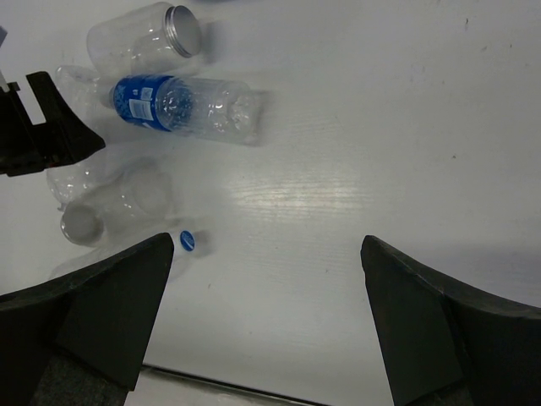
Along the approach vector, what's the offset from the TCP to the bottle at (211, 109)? 8.6 inches
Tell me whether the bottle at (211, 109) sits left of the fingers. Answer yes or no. yes
